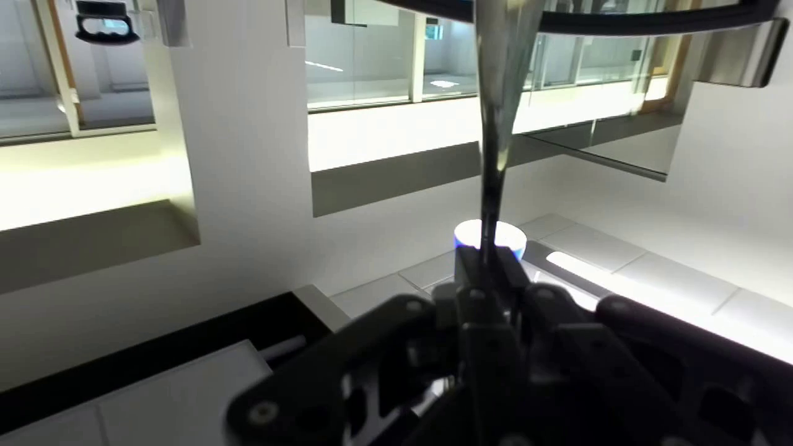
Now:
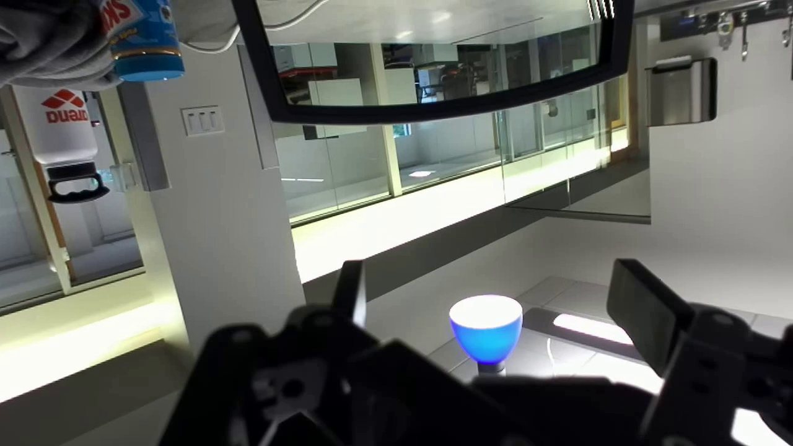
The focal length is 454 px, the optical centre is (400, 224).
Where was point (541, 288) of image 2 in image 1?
[541, 223]
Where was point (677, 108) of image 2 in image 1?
[729, 66]
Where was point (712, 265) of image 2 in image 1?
[712, 234]
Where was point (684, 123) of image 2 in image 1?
[732, 85]
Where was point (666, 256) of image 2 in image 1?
[670, 216]
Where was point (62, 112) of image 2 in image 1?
out of view
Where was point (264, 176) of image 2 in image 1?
[288, 55]
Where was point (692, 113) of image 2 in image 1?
[745, 75]
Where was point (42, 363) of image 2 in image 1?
[48, 200]
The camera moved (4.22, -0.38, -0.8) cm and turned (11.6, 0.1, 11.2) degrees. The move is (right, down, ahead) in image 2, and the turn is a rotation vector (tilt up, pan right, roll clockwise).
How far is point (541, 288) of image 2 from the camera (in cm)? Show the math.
Match in image 1: (541, 223)
Lens distortion: small
Without the rotation = (541, 223) rotated by (-11.6, -0.1, -11.2) degrees = (548, 287)
Disparity in x = 548 - 541 = 7 px, too small to triangulate
Depth by eye ≈ 363.8 cm
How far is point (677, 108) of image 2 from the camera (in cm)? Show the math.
Match in image 1: (729, 66)
Lens distortion: small
Without the rotation = (729, 66) rotated by (-11.6, -0.1, -11.2) degrees = (682, 107)
Disparity in x = 682 - 677 = 5 px, too small to triangulate
Depth by eye ≈ 301.4 cm
